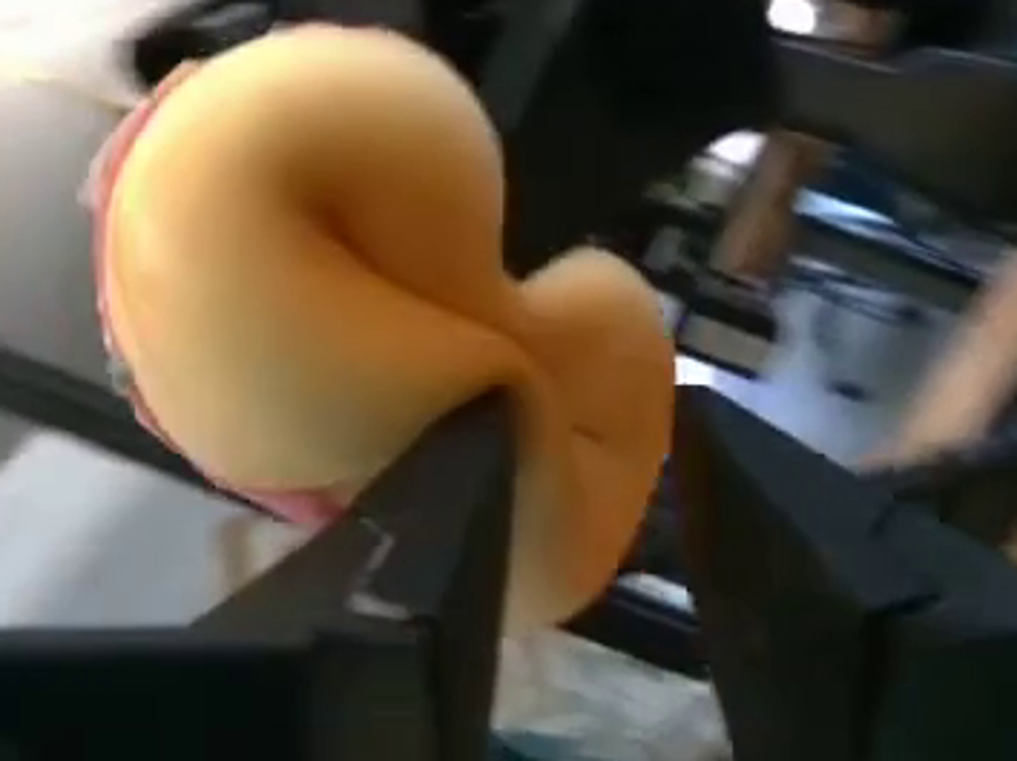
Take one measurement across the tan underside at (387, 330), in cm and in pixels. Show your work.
True size: about 4.3 cm
Opposite edges: (228, 490), (500, 218)
Apparent size = sqrt((500 - 228)^2 + (490 - 218)^2) = 385 px
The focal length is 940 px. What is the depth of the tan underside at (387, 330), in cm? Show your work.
Depth = focal length * true size / apparent size = 940 * 4.3 / 385 = 10.5 cm
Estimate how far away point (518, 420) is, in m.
0.104
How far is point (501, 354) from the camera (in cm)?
10.4
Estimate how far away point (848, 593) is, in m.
0.064
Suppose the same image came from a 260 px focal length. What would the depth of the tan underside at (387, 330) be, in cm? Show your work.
Depth = focal length * true size / apparent size = 260 * 4.3 / 385 = 2.9 cm
